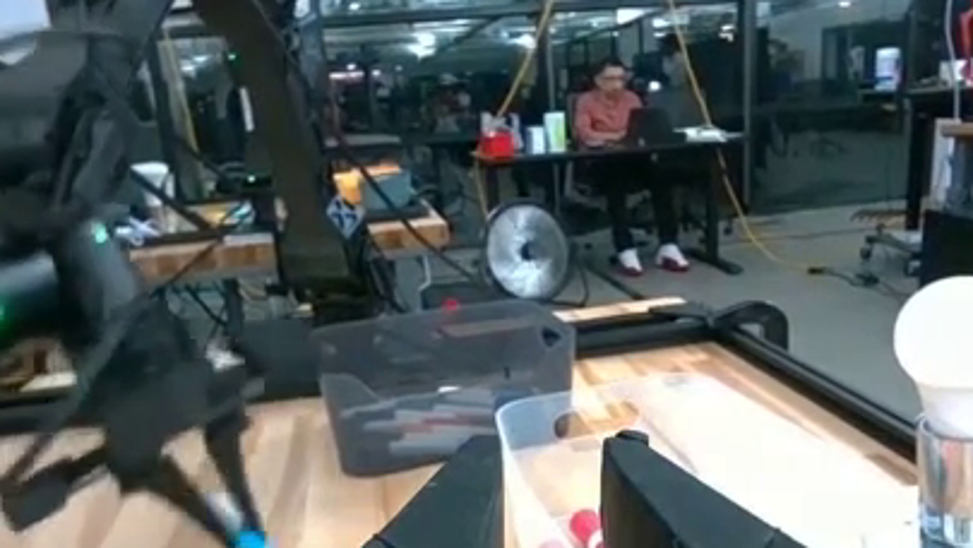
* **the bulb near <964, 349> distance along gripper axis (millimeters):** 236
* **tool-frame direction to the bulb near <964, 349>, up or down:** down
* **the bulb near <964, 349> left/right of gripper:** right
